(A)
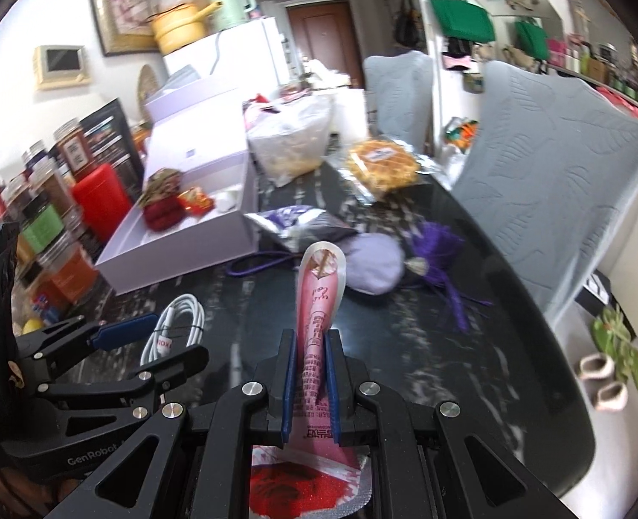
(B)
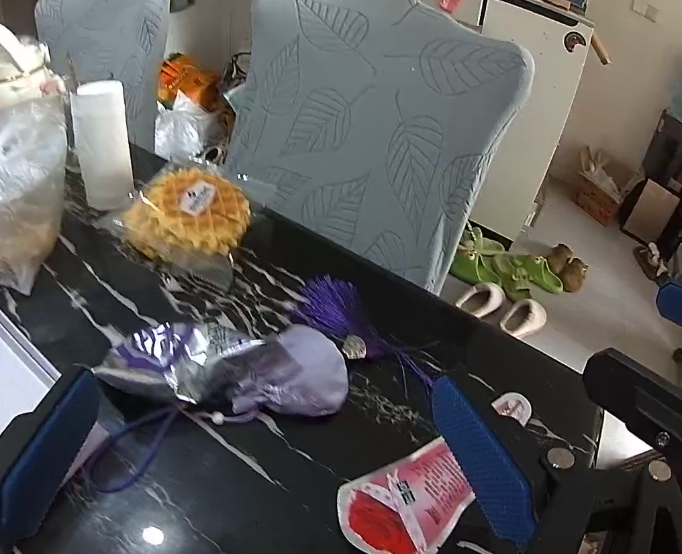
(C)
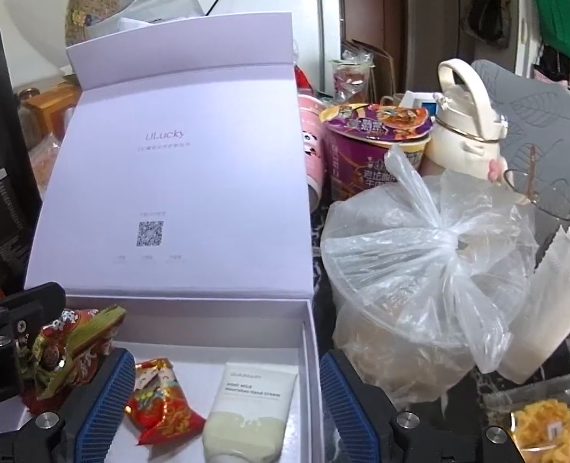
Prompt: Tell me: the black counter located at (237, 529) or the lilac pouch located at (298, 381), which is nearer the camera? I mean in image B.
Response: black counter

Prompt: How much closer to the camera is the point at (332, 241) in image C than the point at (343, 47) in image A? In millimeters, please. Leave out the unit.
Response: 2713

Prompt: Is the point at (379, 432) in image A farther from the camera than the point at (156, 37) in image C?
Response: no

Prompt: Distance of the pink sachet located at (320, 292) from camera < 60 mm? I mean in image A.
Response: no

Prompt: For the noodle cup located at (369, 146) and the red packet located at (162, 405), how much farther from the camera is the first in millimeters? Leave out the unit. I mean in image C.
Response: 158

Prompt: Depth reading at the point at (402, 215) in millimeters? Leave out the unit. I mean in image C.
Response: 205

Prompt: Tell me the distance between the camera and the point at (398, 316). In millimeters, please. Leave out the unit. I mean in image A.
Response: 205

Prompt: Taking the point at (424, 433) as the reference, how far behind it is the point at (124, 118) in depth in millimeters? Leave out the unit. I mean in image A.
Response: 331

